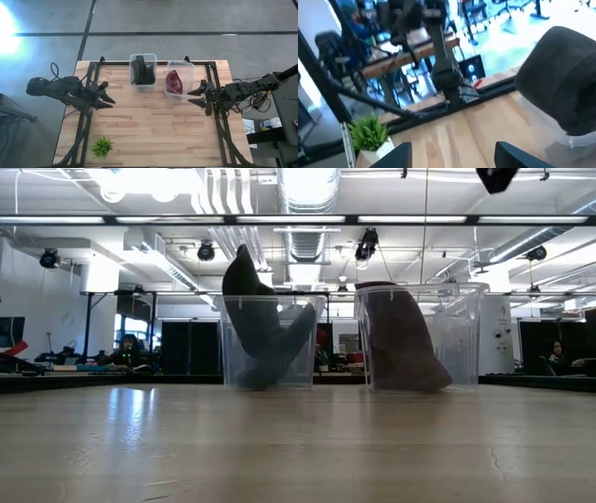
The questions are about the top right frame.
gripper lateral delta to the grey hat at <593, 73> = 9.5 inches right
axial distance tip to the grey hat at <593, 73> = 10.7 inches
